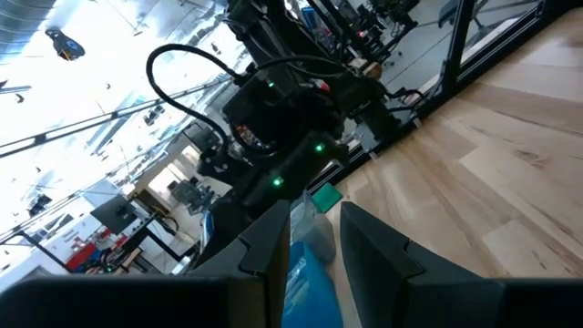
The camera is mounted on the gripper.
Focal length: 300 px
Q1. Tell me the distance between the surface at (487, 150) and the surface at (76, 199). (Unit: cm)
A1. 486

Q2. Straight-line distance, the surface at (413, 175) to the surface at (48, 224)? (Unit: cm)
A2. 472

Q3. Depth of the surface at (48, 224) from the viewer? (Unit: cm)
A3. 374

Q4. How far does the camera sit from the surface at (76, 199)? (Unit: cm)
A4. 400

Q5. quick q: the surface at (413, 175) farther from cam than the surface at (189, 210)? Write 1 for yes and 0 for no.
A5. 0

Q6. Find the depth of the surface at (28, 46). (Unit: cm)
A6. 281

